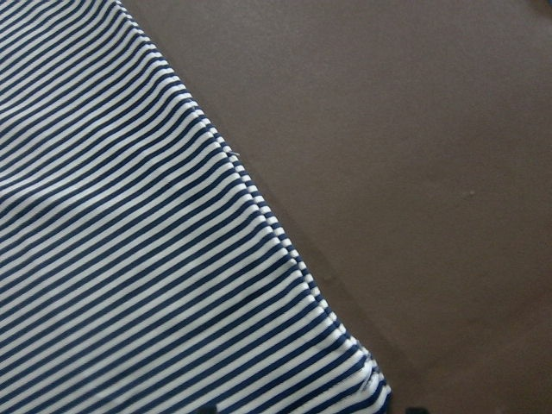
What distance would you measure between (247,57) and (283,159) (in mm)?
62

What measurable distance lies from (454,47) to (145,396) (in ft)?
0.74

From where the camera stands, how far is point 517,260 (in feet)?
0.58

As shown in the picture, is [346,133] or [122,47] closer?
[346,133]

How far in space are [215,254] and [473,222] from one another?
12.2 centimetres

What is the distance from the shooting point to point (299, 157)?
203mm

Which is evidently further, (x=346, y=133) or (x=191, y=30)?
(x=191, y=30)

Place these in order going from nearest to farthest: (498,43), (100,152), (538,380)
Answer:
(538,380) → (498,43) → (100,152)

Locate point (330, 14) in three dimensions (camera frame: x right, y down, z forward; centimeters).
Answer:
(2.9, -10.3, 21.4)

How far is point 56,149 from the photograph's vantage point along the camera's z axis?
234 mm

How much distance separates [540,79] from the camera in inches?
7.49

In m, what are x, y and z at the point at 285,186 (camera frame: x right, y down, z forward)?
(0.004, -0.010, 0.201)

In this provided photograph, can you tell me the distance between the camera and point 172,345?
19.0cm

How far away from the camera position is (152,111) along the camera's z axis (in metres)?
0.22

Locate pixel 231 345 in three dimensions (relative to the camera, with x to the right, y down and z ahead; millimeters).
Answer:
(-21, 64, 184)

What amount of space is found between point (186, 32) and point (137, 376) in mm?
184

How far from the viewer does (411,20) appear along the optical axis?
0.21 meters

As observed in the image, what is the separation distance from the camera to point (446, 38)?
7.93 inches

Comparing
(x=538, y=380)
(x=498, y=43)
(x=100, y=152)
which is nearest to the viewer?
(x=538, y=380)

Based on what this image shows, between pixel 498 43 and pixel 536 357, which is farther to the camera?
pixel 498 43

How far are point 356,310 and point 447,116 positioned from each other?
0.10 m

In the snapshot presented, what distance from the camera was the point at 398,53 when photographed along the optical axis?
0.20 m
